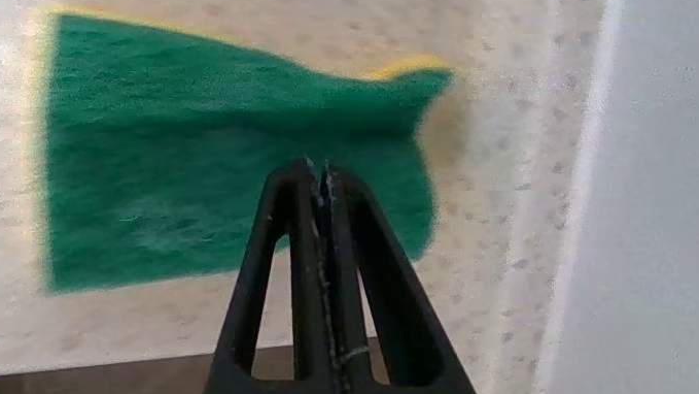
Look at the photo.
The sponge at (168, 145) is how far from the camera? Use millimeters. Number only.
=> 160
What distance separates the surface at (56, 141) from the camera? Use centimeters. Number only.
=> 15.0
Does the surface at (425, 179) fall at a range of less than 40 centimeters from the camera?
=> Yes.
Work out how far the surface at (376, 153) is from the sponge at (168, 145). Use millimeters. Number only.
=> 55
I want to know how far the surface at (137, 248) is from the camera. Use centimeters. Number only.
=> 16.1
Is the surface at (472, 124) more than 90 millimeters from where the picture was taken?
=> Yes.
